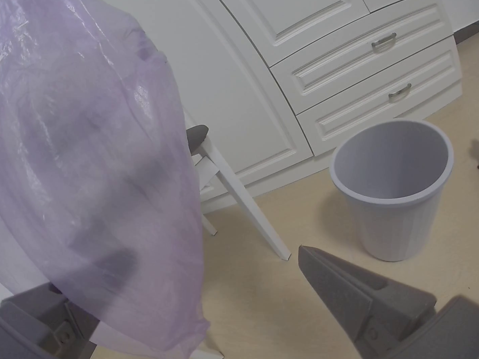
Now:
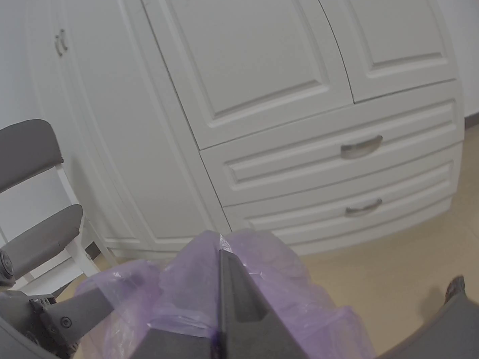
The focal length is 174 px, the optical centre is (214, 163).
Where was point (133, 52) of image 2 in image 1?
[189, 3]
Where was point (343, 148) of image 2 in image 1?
[373, 45]
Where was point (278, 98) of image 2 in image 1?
[319, 16]
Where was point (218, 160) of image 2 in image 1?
[286, 73]
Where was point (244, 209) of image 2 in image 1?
[314, 112]
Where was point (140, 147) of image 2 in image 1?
[211, 82]
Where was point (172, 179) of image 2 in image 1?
[246, 103]
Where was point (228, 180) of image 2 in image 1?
[297, 88]
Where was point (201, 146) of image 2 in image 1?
[270, 64]
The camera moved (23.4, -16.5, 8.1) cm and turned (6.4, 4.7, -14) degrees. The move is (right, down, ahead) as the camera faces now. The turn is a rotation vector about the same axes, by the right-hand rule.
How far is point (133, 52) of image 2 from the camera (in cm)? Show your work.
Match in image 1: (189, 3)
Lens distortion: too large to triangulate
Depth by eye ~ 41.4 cm
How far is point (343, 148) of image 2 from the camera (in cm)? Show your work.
Match in image 1: (373, 45)
Lens distortion: too large to triangulate
Depth by eye ~ 35.5 cm
